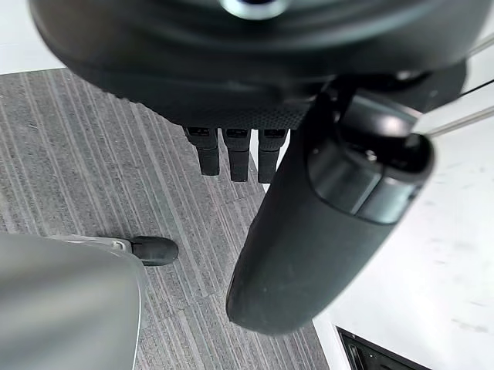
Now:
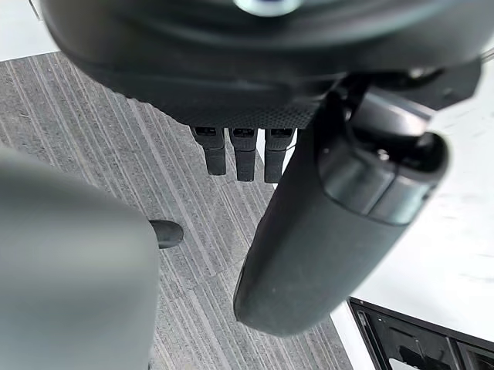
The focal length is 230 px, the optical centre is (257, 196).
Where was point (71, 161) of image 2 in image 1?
[74, 173]
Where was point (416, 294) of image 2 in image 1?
[408, 334]
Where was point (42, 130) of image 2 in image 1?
[48, 141]
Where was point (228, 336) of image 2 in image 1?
[214, 362]
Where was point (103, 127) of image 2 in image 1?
[109, 142]
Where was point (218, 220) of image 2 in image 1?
[214, 239]
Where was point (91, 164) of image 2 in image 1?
[94, 178]
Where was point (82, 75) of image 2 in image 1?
[94, 91]
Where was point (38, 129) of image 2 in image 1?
[45, 140]
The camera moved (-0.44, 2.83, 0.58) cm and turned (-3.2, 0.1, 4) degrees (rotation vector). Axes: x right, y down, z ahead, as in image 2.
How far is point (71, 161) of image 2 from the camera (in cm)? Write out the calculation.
Same point in image 1: (74, 173)
Lens distortion: small
Corrected for the turn = (74, 173) rotated by (3.2, -0.1, -4) degrees = (71, 173)
Parallax in y = 173 - 161 = 12 px
Pixels from centre = 173 - 196 = -23 px
Depth = (focal length × move down - pixels from centre × move ahead) / parallax = (230 × 2.83 - (-23) × 0.58) / 12 = (650.9 - (-13.34)) / 12 = 664.24 / 12 = 55.4 cm
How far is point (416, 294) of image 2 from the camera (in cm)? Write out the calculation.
Same point in image 1: (408, 334)
Lens distortion: small
Corrected for the turn = (408, 334) rotated by (3.2, -0.1, -4) degrees = (411, 307)
Parallax in y = 307 - 294 = 13 px
Pixels from centre = 307 - 196 = 111 px
Depth = (focal length × move down - pixels from centre × move ahead) / parallax = (230 × 2.83 - 111 × 0.58) / 13 = (650.9 - 64.38) / 13 = 586.52 / 13 = 45.1 cm
